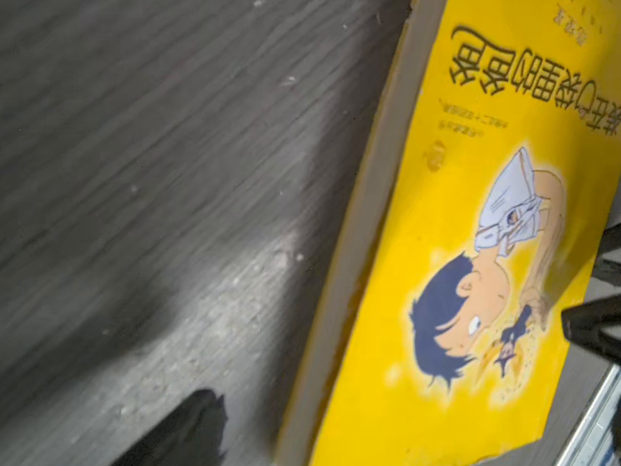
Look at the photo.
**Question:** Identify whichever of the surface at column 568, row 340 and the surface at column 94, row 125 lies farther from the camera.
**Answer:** The surface at column 568, row 340.

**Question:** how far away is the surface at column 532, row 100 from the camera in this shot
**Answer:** 14 cm.

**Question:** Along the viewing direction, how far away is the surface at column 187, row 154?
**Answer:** 11 cm.

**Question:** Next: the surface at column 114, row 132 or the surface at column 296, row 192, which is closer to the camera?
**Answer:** The surface at column 114, row 132.

